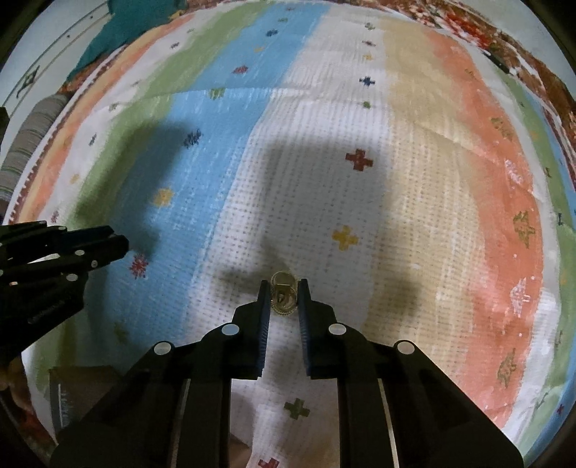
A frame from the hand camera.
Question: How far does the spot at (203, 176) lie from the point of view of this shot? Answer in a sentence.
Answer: It's about 6.2 inches away.

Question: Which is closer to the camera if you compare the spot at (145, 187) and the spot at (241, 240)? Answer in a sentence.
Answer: The spot at (241, 240) is the nearer one.

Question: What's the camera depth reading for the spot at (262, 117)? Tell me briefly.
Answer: Looks like 6.5 inches.

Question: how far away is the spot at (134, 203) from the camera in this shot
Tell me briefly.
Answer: About 6.2 inches from the camera.

